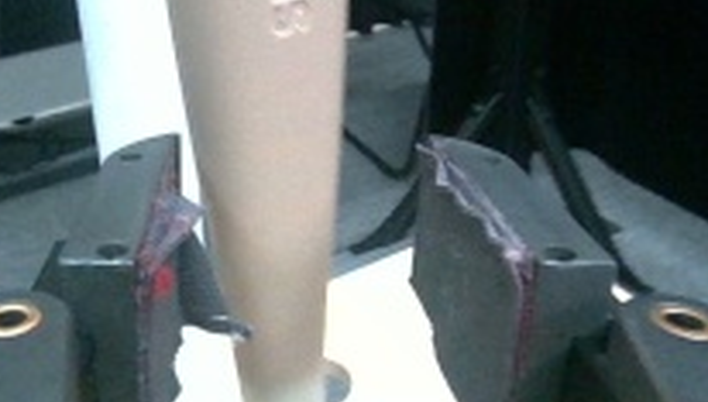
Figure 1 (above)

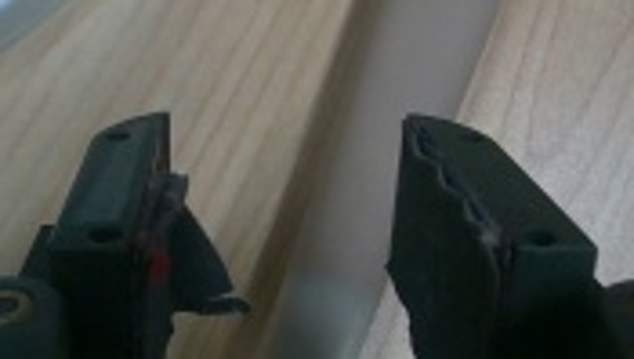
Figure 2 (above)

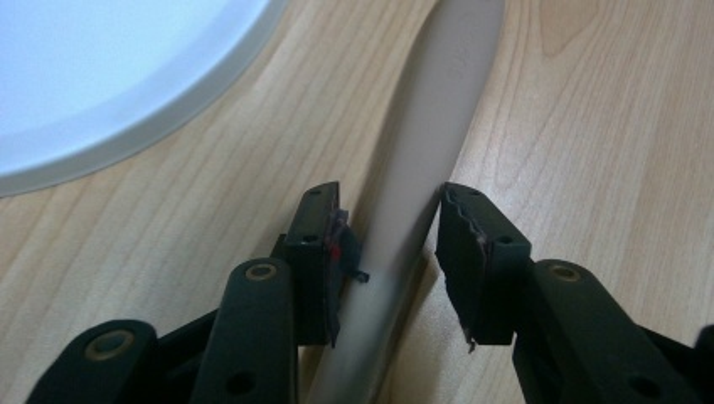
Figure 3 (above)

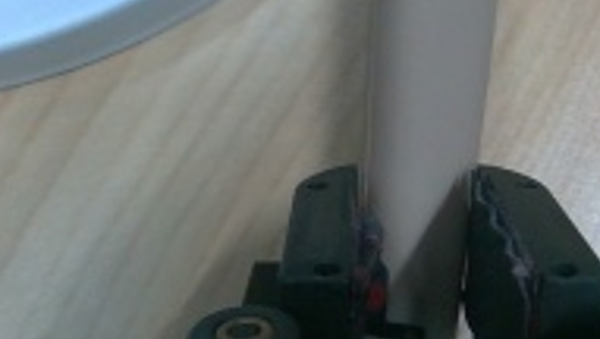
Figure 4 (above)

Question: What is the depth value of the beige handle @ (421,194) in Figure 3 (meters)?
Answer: 0.10 metres

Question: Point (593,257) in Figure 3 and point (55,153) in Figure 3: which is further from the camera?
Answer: Point (593,257) in Figure 3

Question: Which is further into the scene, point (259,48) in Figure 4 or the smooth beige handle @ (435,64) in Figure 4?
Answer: Point (259,48) in Figure 4

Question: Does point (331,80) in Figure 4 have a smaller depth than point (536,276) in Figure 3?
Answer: No

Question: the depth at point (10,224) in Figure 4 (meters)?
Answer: 0.12 metres

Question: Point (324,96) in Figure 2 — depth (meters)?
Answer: 0.16 metres

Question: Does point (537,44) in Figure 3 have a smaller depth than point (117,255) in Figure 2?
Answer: No

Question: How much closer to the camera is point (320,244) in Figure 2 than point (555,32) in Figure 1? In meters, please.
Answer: 1.61 metres

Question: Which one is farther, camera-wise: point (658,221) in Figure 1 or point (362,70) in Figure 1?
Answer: Point (362,70) in Figure 1

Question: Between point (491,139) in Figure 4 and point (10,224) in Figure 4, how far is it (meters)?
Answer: 0.09 metres

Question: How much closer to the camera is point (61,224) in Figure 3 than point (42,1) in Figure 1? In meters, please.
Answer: 1.52 metres

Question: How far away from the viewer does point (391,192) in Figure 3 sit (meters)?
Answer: 0.10 metres

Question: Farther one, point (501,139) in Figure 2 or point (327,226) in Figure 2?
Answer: Point (501,139) in Figure 2

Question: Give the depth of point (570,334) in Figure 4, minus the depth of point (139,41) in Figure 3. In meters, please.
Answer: -0.04 metres

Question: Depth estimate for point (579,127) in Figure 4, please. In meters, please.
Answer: 0.13 metres

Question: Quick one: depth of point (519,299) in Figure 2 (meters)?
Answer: 0.08 metres

